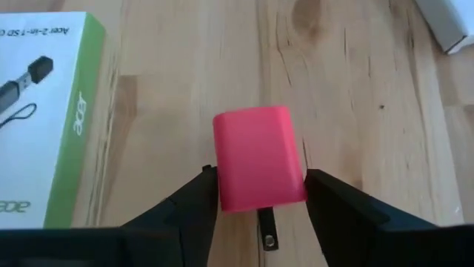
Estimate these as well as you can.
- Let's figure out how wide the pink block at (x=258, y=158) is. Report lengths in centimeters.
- Approximately 3.2cm.
